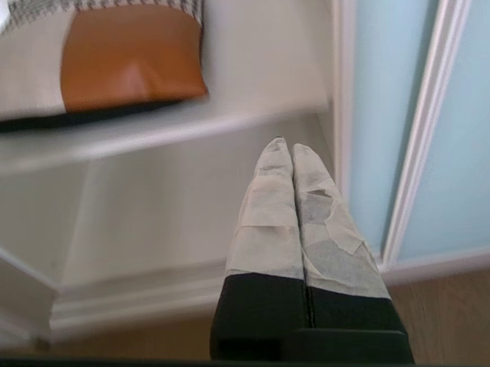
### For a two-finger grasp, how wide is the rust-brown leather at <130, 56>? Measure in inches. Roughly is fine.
8 inches

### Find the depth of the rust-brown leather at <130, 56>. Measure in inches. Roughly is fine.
21 inches

